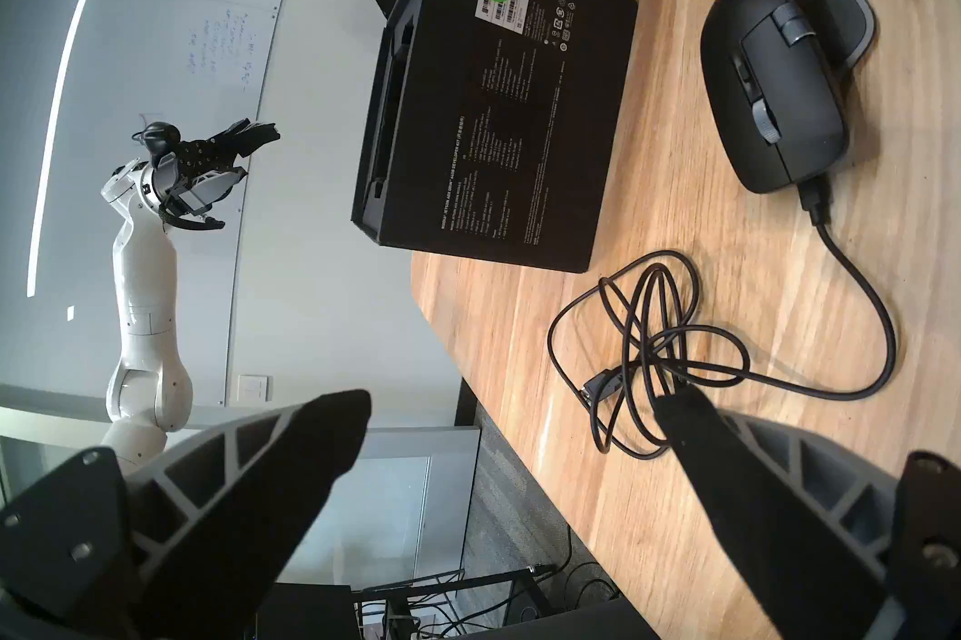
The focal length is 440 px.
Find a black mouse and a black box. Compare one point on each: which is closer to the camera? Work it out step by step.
Black mouse: at (767, 65), depth: about 16.6 cm
Black box: at (497, 90), depth: about 27.6 cm
Compare the depths: 16.6 < 27.6
Answer: black mouse
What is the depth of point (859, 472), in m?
0.063
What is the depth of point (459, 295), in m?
0.592
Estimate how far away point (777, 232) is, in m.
0.197
